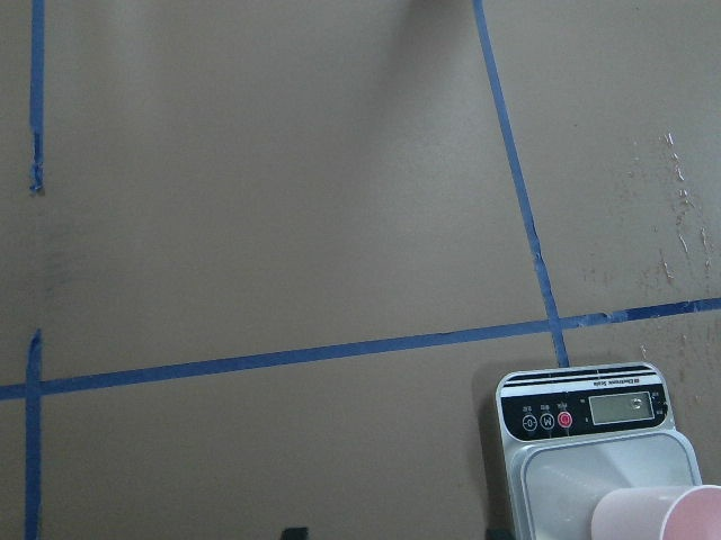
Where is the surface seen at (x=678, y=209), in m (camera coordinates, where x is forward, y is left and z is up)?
(0.497, -0.302, 0.060)

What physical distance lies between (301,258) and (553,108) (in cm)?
28.7

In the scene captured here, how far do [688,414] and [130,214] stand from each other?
48.8 cm

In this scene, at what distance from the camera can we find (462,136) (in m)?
0.477

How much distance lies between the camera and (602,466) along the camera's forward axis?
382mm

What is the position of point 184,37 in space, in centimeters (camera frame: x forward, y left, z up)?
(45.5, 15.4, 20.5)

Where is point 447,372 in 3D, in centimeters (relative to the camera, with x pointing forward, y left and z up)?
(41.7, -6.9, -8.0)

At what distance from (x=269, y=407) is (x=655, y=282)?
0.355 m

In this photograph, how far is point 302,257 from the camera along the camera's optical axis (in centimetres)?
42.2

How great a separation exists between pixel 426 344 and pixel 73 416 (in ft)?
0.859

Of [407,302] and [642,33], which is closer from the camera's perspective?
[407,302]

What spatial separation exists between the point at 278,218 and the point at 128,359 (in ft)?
0.507

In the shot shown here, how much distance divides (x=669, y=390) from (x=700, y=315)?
79 mm

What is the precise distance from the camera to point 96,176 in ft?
1.346

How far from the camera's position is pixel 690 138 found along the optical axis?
0.523 meters

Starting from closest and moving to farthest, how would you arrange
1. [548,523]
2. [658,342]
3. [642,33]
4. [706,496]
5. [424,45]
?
1. [706,496]
2. [548,523]
3. [658,342]
4. [424,45]
5. [642,33]

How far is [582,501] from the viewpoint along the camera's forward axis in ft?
1.223

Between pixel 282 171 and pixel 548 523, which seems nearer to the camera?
pixel 548 523

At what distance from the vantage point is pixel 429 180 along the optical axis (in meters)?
0.460

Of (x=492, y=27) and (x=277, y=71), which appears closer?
(x=277, y=71)

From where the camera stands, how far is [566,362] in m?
0.437

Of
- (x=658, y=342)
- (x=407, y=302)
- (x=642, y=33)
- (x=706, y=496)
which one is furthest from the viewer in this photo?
(x=642, y=33)

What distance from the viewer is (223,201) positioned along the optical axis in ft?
1.386
